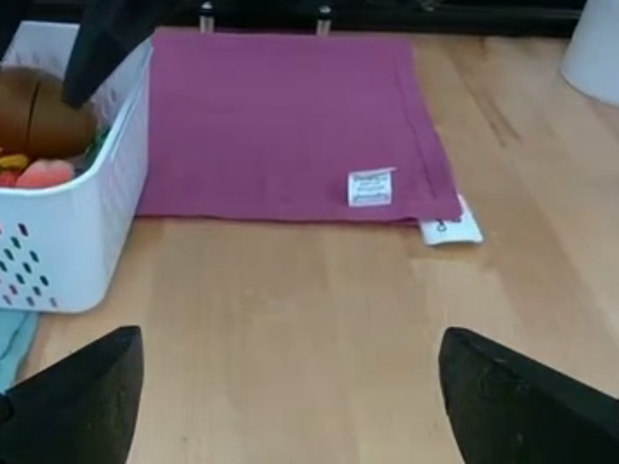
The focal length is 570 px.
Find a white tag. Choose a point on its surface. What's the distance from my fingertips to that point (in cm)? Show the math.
Where the fingertips would meet: pixel (295, 352), depth ≈ 11.0 cm
White tag: pixel (367, 181), depth ≈ 33.8 cm
Forward = object depth - fingertip depth = 33.8 - 11.0 = 22.8 cm
Right of the fingertips ≈ 6.4 cm
Down from the fingertips ≈ -6.3 cm
Straight-line distance = √(forward² + right² + down²) = √(22.8² + 6.4² + (-6.3)²) = 24.5 cm
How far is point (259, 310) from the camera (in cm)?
28.4
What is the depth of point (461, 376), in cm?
9.6
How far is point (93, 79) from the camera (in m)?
0.243
